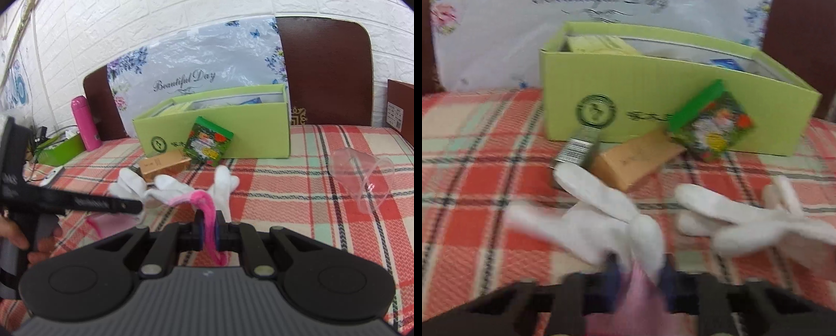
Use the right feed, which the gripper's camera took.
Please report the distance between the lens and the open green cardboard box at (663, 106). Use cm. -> 23.9 cm
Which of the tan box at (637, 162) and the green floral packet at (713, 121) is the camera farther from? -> the green floral packet
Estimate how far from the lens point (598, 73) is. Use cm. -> 21.4 cm
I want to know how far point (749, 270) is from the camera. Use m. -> 0.167 m
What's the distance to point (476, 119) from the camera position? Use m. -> 0.274 m
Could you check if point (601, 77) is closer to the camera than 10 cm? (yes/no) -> no
